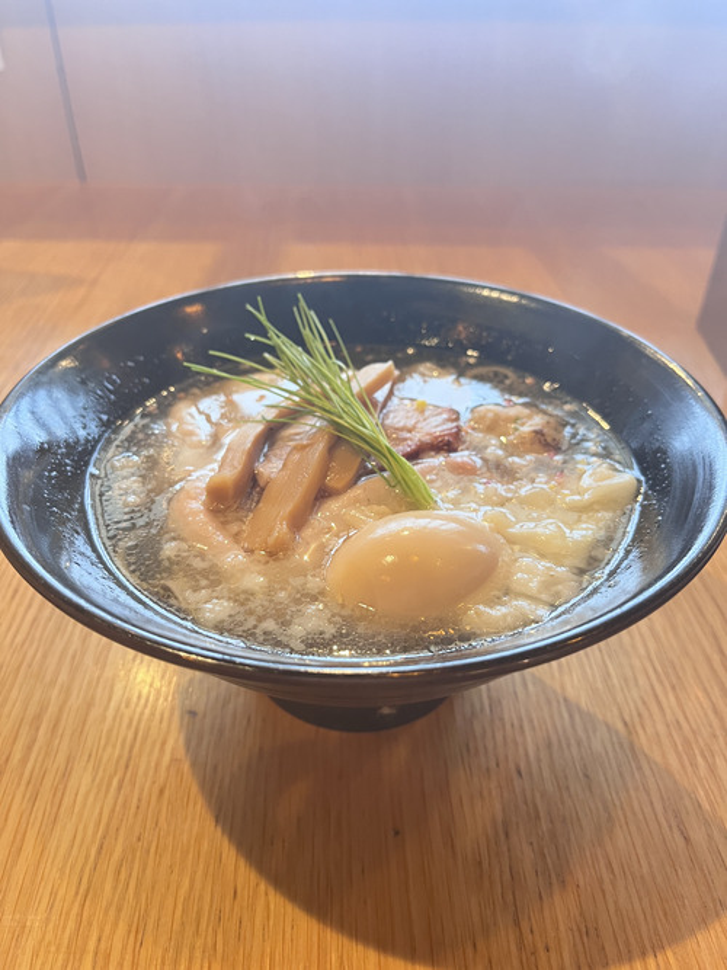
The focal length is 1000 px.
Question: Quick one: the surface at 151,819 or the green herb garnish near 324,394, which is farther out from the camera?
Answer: green herb garnish near 324,394

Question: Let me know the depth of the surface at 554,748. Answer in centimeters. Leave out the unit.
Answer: 32.2

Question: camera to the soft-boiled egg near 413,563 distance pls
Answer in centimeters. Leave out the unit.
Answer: 30.1

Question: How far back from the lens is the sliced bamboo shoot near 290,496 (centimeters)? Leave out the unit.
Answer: 33.6

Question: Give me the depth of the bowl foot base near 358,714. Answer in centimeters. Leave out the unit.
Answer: 31.4

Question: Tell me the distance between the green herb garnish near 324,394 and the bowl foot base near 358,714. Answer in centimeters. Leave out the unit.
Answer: 11.5

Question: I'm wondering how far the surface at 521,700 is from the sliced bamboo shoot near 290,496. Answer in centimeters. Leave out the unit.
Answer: 10.4

